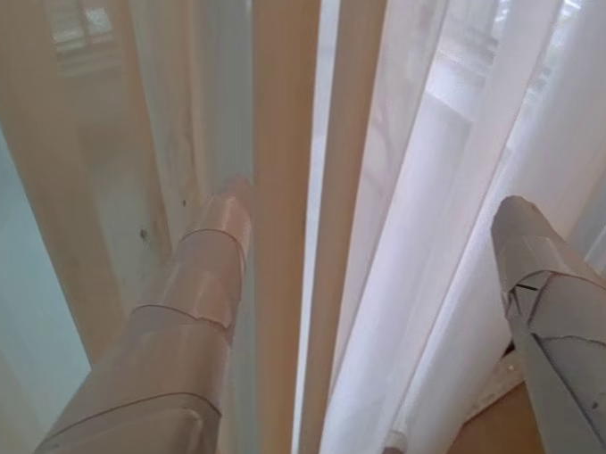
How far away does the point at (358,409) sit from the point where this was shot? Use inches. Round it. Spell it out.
thirty-seven inches
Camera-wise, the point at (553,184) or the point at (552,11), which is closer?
the point at (552,11)
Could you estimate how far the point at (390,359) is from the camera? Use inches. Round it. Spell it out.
thirty-four inches
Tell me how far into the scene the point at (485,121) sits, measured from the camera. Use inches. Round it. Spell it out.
twenty-four inches
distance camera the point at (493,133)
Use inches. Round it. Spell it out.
twenty-five inches
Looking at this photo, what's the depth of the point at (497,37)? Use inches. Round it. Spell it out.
twenty-two inches
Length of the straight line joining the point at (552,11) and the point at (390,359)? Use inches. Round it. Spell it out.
twenty inches
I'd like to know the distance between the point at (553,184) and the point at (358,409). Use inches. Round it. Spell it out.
nineteen inches
